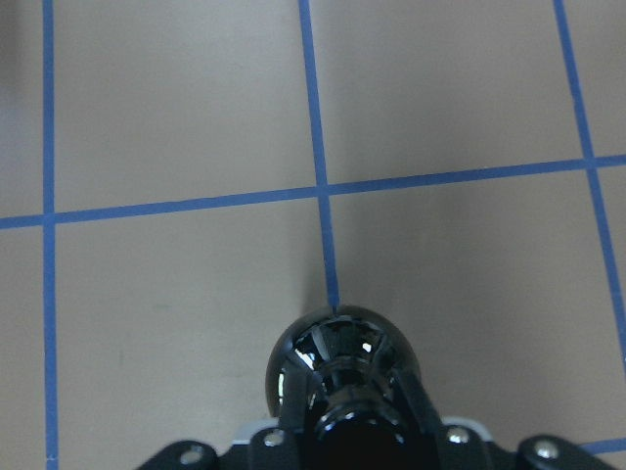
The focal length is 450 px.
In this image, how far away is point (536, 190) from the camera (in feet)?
1.325

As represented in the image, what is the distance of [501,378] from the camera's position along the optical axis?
1.247 feet

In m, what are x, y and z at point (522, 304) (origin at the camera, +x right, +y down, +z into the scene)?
(0.177, 0.060, 0.389)

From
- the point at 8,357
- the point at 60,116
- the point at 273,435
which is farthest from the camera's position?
the point at 60,116

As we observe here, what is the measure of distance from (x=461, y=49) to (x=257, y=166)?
22.0cm

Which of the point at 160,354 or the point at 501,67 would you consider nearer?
the point at 160,354

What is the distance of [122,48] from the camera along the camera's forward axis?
42.0 centimetres

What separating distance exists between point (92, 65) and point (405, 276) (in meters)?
0.345

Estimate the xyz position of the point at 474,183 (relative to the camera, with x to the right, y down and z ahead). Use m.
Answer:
(0.141, -0.045, 0.404)

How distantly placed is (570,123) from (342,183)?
21.7 cm

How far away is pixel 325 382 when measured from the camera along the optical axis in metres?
0.159

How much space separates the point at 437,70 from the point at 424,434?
372 mm

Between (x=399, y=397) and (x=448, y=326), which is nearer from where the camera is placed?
(x=399, y=397)

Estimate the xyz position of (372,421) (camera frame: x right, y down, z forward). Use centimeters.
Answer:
(1.5, 5.0, 12.1)

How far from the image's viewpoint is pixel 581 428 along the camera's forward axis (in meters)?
0.375

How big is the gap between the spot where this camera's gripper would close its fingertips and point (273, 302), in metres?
0.232

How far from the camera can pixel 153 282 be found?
38.9 cm

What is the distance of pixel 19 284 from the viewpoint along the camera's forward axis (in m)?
0.387

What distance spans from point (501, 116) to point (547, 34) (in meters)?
0.095

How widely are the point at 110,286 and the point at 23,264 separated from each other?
3.07 inches

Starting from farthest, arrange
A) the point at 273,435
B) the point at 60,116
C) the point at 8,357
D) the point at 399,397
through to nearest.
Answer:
the point at 60,116 → the point at 8,357 → the point at 399,397 → the point at 273,435

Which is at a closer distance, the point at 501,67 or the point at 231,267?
the point at 231,267

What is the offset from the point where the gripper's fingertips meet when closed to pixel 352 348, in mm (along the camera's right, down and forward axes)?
(3, -12, 25)

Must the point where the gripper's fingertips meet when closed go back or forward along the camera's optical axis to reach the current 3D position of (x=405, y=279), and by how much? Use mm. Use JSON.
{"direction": "forward", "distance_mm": 231}

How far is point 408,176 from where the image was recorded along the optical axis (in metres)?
0.405

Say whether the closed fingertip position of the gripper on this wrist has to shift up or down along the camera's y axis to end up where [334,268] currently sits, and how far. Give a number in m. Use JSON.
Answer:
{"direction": "up", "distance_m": 0.029}

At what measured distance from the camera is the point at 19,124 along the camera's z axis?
408mm
